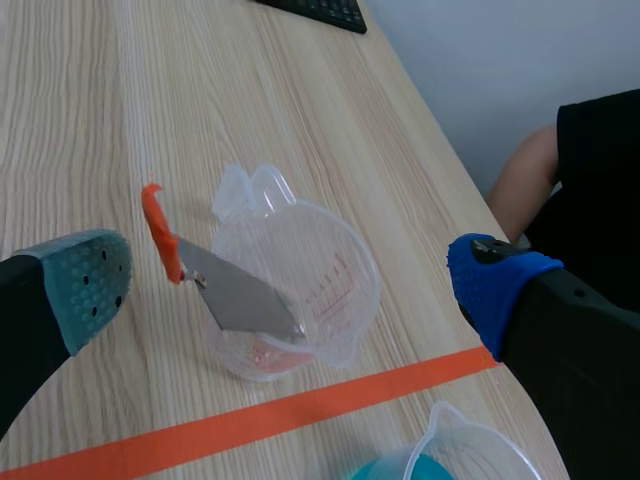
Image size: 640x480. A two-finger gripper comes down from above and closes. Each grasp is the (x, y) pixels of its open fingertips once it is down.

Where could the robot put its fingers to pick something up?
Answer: [[179, 331], [255, 258]]

